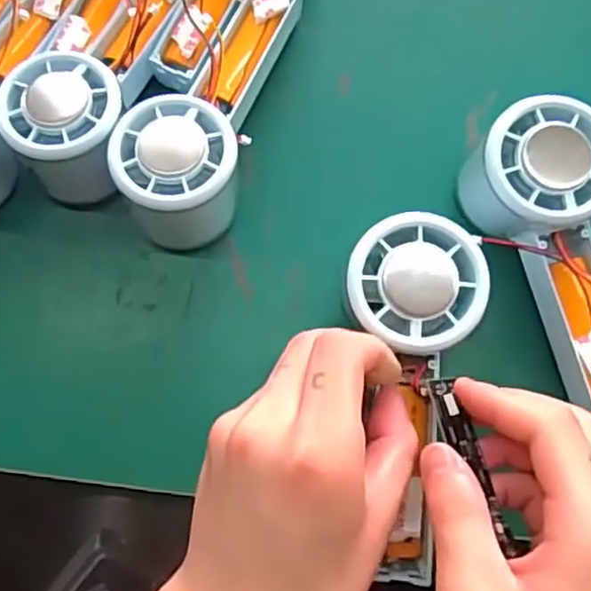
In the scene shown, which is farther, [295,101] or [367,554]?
[295,101]

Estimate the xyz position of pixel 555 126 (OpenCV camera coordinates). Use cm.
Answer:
(11.2, -7.4, 29.3)

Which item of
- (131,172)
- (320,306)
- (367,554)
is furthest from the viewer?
(320,306)

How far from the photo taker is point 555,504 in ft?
0.765

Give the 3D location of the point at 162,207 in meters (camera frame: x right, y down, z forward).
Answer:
(-0.058, -0.039, 0.288)

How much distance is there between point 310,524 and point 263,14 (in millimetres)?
246

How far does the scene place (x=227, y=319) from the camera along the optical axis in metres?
0.336

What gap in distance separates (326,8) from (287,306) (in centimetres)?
17.6

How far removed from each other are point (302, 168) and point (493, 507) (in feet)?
0.600

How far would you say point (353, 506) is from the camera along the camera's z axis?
23.7 centimetres

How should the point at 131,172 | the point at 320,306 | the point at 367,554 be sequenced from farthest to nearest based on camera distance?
the point at 320,306, the point at 131,172, the point at 367,554

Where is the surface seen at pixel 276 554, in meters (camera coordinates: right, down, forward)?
(-0.007, 0.085, 0.230)

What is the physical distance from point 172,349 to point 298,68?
169mm

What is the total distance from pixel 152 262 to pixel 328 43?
159mm

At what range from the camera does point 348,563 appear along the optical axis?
243mm

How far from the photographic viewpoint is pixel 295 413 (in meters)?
0.237

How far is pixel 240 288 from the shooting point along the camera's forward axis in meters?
0.339

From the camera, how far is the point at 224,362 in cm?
33.6

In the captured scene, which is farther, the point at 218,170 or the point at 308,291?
the point at 308,291

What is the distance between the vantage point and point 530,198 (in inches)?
11.48

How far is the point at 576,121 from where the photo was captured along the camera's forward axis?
29.5 cm

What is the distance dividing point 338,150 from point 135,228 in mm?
116

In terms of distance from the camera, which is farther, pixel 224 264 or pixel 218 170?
pixel 224 264
